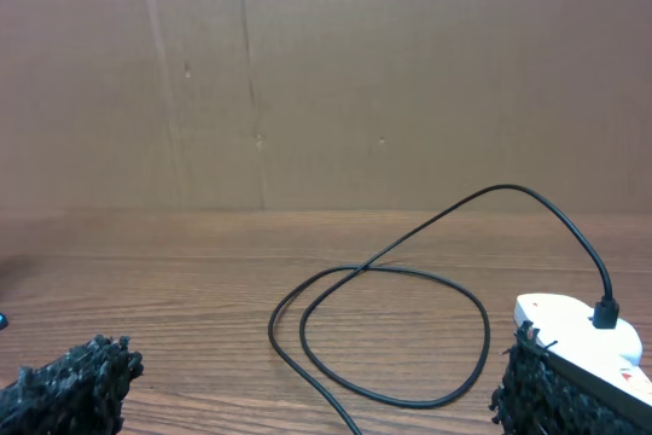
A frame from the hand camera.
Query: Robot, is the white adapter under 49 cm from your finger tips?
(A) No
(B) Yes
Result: (B) Yes
